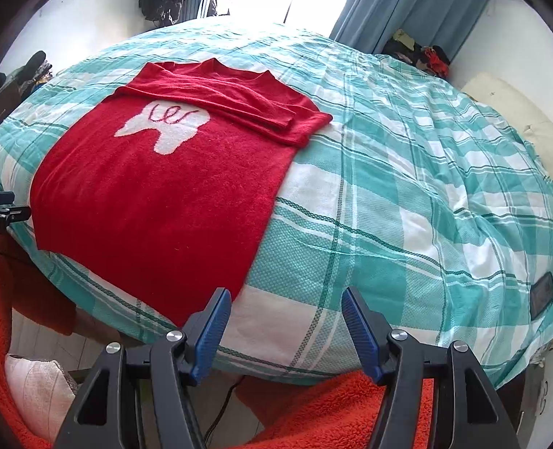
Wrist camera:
farther object (the spot at (312, 119) | the spot at (189, 252)):
The spot at (312, 119).
the spot at (143, 310) depth from viewpoint:
19 cm.
measured depth of the spot at (319, 321):
19 cm.
distance from camera to the spot at (416, 150):
42 cm.
depth reading for the spot at (439, 76):
129 cm.
the spot at (179, 227) depth:
19 cm.
